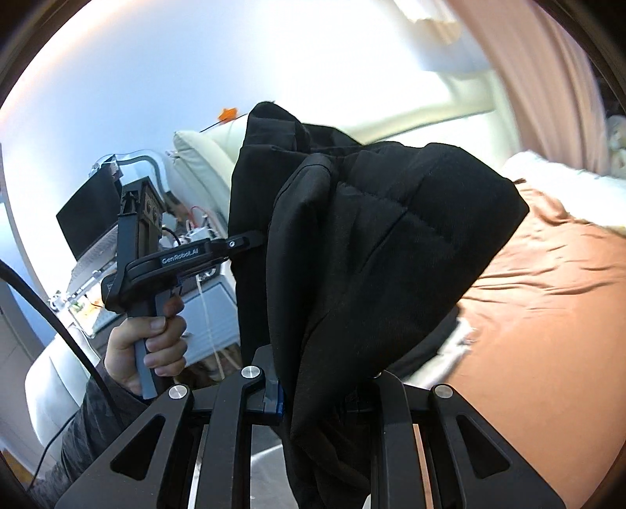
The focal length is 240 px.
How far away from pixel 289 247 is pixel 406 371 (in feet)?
1.073

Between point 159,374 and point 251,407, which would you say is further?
point 159,374

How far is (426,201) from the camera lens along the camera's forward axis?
0.185 feet

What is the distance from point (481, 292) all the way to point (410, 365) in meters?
0.306

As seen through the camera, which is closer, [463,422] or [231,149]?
[463,422]

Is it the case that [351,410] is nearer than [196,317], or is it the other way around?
[351,410]

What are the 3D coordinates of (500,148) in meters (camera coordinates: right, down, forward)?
(0.993, -0.604, 0.869)

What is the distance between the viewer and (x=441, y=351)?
1.049ft

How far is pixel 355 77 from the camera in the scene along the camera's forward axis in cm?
67.7

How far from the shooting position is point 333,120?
26.68 inches

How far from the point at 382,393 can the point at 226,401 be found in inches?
1.86

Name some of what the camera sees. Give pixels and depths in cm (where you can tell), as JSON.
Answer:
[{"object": "dark screen", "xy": [90, 219]}, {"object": "cluttered side table", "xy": [203, 305], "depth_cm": 43.5}, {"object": "rumpled brown sheet", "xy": [547, 313]}]

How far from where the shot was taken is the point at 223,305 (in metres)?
0.453

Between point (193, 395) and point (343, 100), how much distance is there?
0.866 m

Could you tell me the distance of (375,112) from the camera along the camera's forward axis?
2.313ft

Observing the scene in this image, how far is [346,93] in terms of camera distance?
680mm

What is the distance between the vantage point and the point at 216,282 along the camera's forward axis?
17.61 inches

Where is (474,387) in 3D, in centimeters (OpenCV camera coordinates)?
(27.3, 20.3, 29.8)
